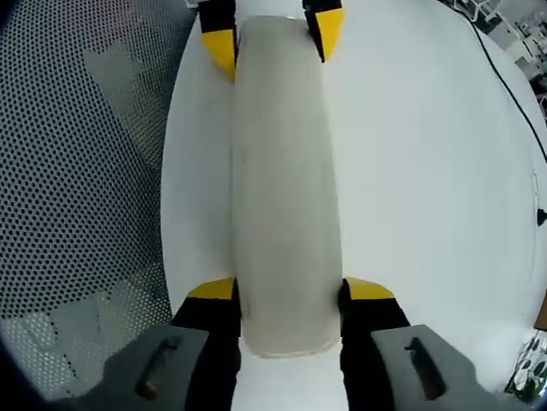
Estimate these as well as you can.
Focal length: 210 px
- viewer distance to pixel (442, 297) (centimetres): 13.3
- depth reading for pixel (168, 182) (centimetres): 13.3
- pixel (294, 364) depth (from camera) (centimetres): 12.4
